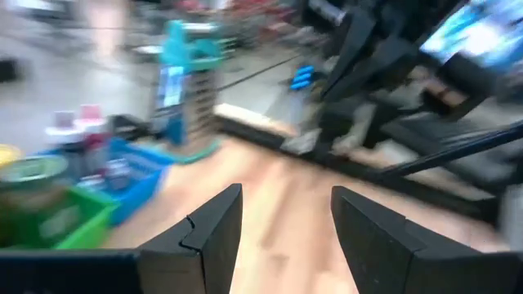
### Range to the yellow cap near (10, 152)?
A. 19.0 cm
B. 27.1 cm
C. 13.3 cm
B

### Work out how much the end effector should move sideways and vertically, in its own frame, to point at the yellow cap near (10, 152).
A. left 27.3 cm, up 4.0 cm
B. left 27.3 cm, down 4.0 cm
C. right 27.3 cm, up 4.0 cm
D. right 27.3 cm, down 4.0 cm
B

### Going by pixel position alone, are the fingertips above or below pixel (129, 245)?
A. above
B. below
A

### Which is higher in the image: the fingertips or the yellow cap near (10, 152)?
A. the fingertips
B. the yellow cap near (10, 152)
B

